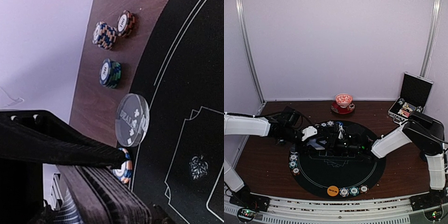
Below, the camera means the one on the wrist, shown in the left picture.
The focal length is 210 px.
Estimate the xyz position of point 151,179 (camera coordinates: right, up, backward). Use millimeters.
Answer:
(38, -64, -197)

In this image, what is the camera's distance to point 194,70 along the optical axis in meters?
0.17

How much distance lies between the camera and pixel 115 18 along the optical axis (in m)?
0.34

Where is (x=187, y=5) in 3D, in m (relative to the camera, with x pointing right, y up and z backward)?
(0.073, 0.099, -0.175)

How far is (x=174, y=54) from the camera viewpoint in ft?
0.62

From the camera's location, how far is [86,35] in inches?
19.85

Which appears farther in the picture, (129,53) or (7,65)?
(7,65)

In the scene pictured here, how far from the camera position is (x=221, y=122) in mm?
135

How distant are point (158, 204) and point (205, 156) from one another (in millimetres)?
69

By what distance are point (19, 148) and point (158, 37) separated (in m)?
0.18

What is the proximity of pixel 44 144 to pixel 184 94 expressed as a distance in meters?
0.12

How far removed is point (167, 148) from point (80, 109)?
1.002 feet

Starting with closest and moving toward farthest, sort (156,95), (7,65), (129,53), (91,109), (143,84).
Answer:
(156,95), (143,84), (129,53), (91,109), (7,65)

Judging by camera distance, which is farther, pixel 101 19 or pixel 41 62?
pixel 41 62

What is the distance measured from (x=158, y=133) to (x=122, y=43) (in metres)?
0.17

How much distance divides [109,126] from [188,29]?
0.18m

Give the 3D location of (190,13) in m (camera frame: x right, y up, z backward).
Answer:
(0.073, 0.089, -0.172)

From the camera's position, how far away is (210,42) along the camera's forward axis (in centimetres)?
15.0

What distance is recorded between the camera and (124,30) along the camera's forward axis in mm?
282

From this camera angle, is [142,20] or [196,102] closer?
[196,102]

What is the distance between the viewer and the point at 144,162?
21.4cm

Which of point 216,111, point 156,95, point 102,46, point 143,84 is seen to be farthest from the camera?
point 102,46

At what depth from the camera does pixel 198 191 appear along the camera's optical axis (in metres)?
0.14
